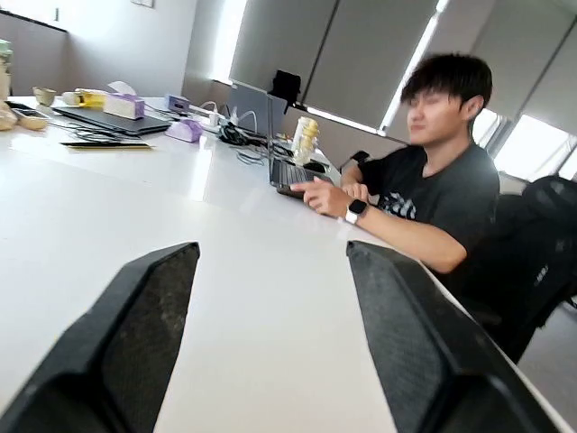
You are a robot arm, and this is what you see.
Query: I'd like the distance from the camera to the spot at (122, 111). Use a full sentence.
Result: Relative to the camera, the spot at (122, 111) sits at a depth of 848 millimetres.
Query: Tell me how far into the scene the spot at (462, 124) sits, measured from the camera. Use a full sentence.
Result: The camera sees the spot at (462, 124) at a depth of 726 millimetres.
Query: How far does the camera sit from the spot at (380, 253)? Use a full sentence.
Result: The scene depth at the spot at (380, 253) is 80 millimetres.
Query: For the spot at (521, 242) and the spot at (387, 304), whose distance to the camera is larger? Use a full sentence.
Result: As for the spot at (521, 242) and the spot at (387, 304), the farther away is the spot at (521, 242).
